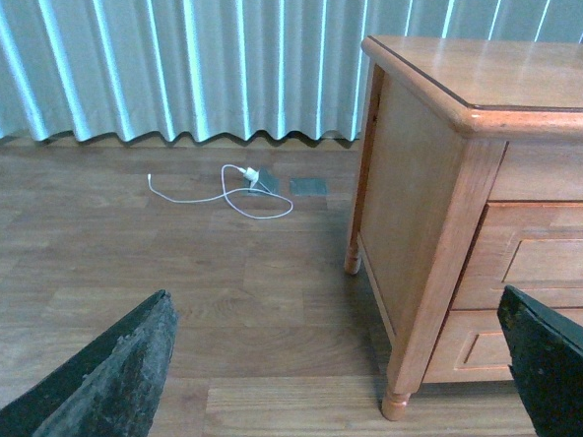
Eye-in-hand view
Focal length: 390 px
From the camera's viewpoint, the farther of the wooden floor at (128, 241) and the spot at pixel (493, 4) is the spot at pixel (493, 4).
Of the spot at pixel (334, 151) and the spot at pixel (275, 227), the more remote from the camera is the spot at pixel (334, 151).
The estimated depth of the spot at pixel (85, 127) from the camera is 1.50 metres.
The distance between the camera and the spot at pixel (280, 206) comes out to 1.20 metres.
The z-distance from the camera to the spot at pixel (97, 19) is 1.28 metres.
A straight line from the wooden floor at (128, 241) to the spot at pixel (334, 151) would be 0.88 metres long.
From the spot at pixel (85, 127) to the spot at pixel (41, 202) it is 0.45 metres.
